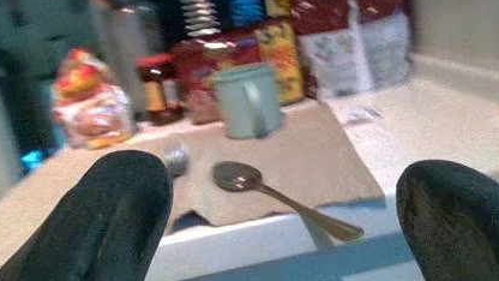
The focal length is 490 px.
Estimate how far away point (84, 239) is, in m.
0.068
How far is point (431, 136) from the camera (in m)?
0.478
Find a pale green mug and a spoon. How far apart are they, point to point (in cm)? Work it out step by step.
Pale green mug: at (248, 97), depth: about 57.9 cm
Spoon: at (277, 196), depth: about 40.9 cm
Offset in the image plane: about 9.6 cm
Depth offset = 57.9 - 40.9 = 17.0 cm
Straight-line distance = sqrt(offset in the image plane^2 + depth offset^2) = sqrt(9.6^2 + 17.0^2) = 19.5 cm
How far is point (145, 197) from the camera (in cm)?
8.9
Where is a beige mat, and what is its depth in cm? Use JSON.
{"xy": [37, 190], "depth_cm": 57.8}
